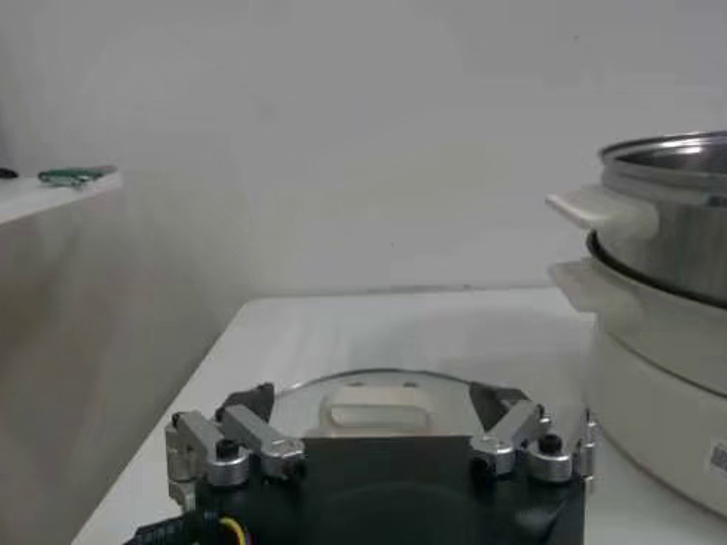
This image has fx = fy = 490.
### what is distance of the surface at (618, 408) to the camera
Estimated at 36.1 centimetres.

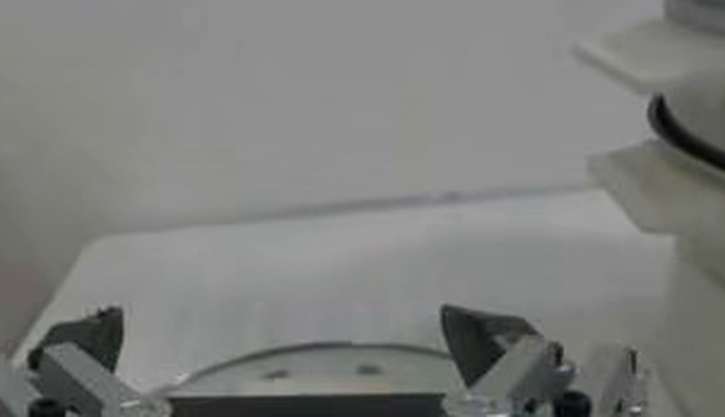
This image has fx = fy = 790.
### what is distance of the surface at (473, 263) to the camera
Estimated at 60.1 centimetres.

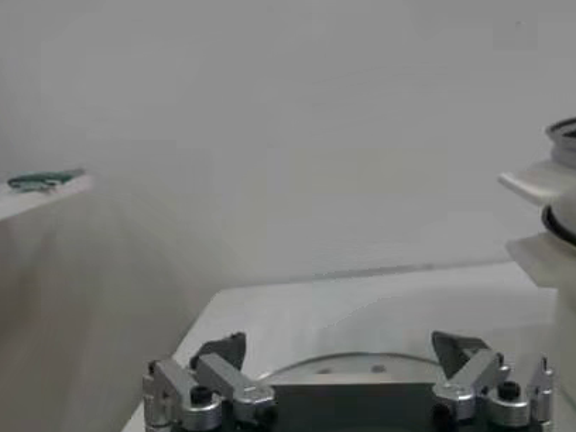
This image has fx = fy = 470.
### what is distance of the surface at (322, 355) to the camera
Estimated at 49.4 centimetres.

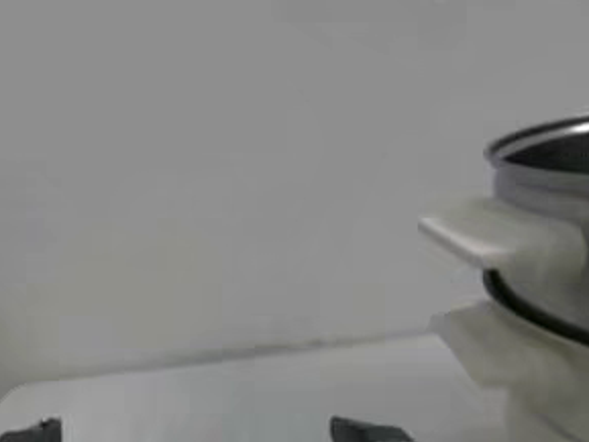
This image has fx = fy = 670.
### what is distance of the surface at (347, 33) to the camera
Estimated at 63.5 centimetres.

